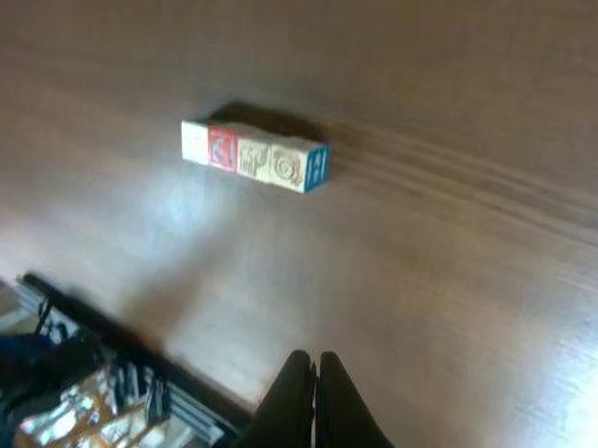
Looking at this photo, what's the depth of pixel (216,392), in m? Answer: 0.488 m
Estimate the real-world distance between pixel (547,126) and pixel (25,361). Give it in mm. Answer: 577 mm
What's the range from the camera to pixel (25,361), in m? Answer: 0.486 m
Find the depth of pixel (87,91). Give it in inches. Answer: 16.9 in
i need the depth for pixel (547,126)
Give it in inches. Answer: 8.7 in
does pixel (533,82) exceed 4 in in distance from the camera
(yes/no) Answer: yes
